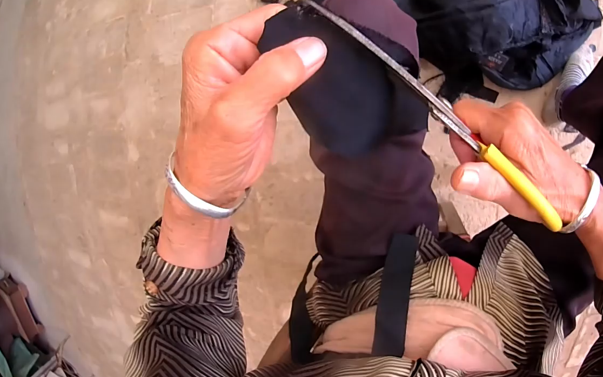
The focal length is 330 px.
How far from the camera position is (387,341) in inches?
11.52

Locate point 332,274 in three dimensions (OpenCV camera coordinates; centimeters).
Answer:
(3.7, 10.9, 41.1)

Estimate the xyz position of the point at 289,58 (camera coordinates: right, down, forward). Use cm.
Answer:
(-0.7, -5.7, 14.0)

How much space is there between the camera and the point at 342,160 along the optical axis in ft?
1.089

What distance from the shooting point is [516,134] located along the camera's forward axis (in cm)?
17.3

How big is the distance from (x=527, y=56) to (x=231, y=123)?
27.20 inches

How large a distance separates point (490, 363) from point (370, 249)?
0.184 m

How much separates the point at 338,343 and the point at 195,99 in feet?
1.049

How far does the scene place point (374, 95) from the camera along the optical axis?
17.2 centimetres

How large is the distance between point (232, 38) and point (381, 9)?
0.199m

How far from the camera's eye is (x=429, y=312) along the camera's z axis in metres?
0.307

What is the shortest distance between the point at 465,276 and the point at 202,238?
10.43 inches

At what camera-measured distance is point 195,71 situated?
15.3 cm

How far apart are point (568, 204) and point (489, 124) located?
80 millimetres

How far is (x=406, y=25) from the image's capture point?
29.7 cm

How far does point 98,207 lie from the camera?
108.1cm

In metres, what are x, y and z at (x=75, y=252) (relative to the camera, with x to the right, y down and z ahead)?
(-1.046, 0.299, 1.233)

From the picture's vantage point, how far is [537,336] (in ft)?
0.903
